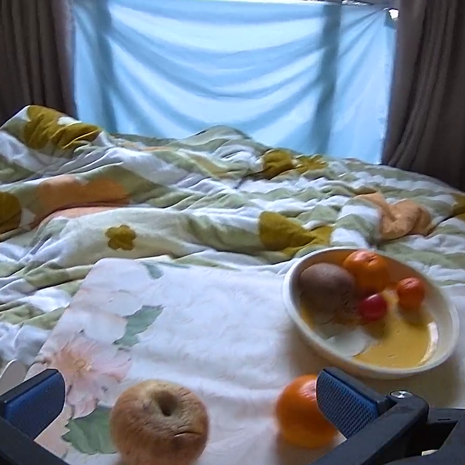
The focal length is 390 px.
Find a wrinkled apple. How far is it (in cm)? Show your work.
Position in the image: (159, 428)
Endpoints: (109, 427), (209, 432)
Span in pixels = √((209 − 109)² + (432 − 427)²) = 100 px
Physical span ≈ 6.7 cm
Depth = focal length × physical span ÷ span in pixels = 390 × 6.7 ÷ 100 = 26.1 cm
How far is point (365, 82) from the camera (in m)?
1.307
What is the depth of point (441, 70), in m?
1.036
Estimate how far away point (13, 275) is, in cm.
77.8
